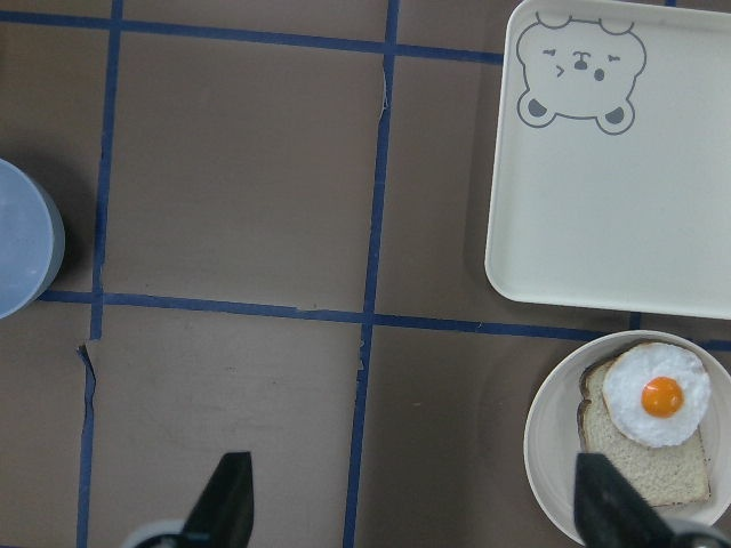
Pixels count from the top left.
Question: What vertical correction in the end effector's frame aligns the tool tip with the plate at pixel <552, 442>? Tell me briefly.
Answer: Move 12.6 cm down.

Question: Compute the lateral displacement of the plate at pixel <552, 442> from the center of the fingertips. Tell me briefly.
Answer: For the plate at pixel <552, 442>: 15.0 cm right.

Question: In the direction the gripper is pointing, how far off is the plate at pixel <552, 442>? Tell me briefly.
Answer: Still 30.3 cm.

